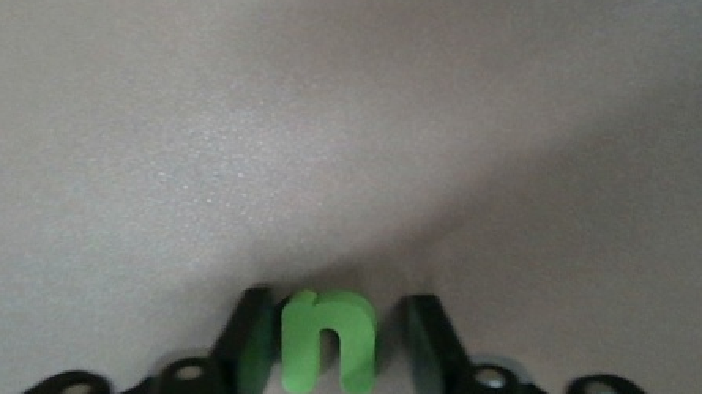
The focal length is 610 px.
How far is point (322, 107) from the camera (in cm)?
15.3
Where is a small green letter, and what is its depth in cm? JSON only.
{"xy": [343, 312], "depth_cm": 14.8}
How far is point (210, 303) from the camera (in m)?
0.157
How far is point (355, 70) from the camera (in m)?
0.152
